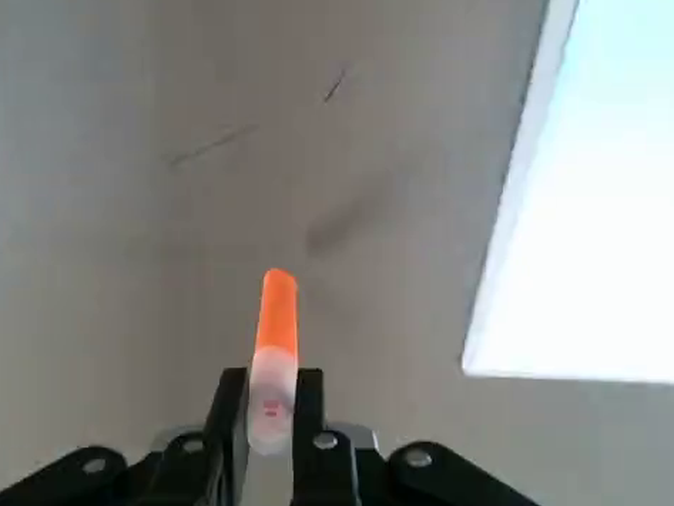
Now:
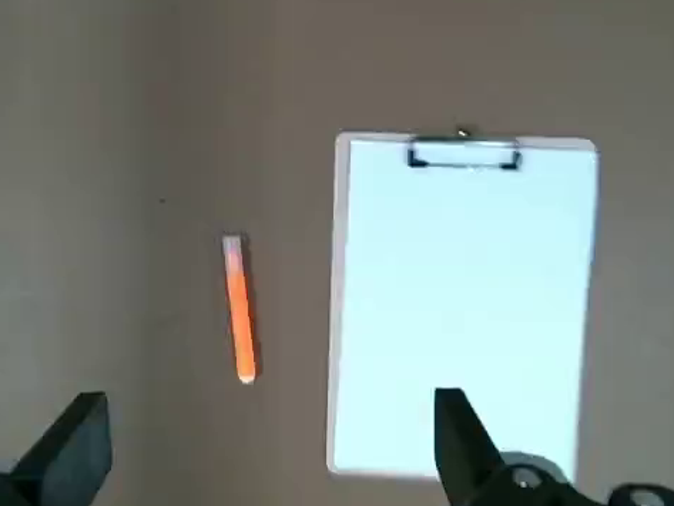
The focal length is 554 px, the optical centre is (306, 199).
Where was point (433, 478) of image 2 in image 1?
[614, 383]
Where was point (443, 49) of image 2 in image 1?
out of view
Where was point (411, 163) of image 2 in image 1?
out of view
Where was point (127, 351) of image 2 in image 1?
[132, 205]
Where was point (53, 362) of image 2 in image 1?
out of view
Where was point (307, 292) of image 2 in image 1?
[478, 107]
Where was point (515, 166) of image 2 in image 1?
out of view
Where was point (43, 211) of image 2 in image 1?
out of view
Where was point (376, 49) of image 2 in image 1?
out of view
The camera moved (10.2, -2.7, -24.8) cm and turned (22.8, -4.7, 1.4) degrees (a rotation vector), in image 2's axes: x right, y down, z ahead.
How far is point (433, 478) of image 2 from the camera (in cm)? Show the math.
Same point in image 1: (614, 383)
Lens distortion: small
Without the rotation = (614, 383) rotated by (-22.8, 4.7, -1.4) degrees = (781, 695)
Parallax in x = 781 - 433 = 348 px
Pixels from centre = 781 - 306 = 475 px
Depth = (focal length · move right - pixels from centre · move ahead) / parallax = (554 · 10.2 - 475 · (-24.8)) / 348 = (5650.8 - (-11780)) / 348 = 17430.8 / 348 = 50.1 cm
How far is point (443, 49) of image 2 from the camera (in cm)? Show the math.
Same point in image 1: out of view, so can't triangulate
Estimated depth ≈ 47.8 cm
